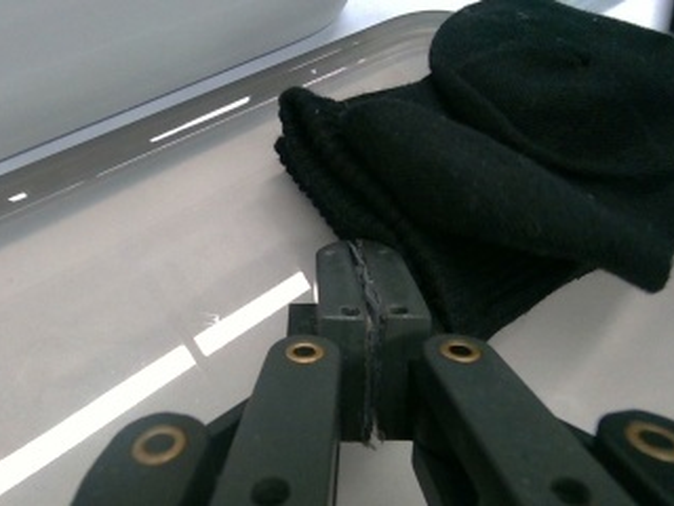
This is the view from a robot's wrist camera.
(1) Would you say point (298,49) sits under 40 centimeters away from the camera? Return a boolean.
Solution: True
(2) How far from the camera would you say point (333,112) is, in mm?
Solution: Roughly 100 millimeters from the viewpoint.
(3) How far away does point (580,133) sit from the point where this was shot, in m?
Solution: Depth: 0.112 meters.
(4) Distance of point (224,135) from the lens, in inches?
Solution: Roughly 5.4 inches.
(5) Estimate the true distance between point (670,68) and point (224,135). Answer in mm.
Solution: That's roughly 128 millimeters.
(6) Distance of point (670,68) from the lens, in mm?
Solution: Somewhere near 132 millimeters.
